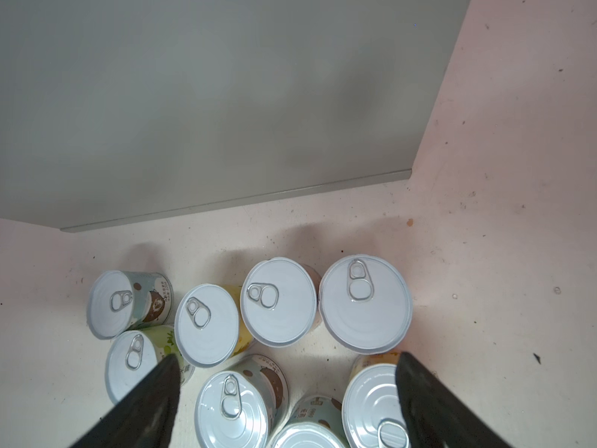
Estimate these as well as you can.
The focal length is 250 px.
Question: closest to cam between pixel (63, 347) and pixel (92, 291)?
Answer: Pixel (92, 291)

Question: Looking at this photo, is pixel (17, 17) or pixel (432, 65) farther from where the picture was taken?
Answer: Pixel (432, 65)

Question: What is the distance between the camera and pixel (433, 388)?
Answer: 75 mm

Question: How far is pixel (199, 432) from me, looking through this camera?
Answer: 226 mm

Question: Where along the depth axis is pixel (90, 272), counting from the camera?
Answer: 382 mm

